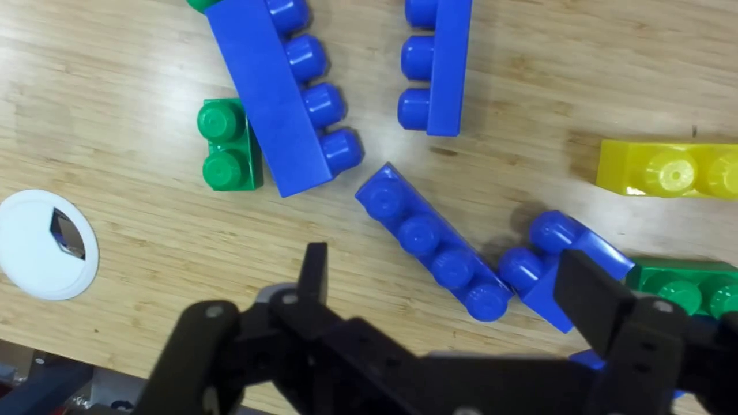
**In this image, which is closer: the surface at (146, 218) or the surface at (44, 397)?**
the surface at (146, 218)

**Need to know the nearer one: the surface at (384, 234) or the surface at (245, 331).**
the surface at (245, 331)

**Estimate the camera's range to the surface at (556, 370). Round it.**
9 cm

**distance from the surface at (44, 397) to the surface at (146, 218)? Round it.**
32 cm

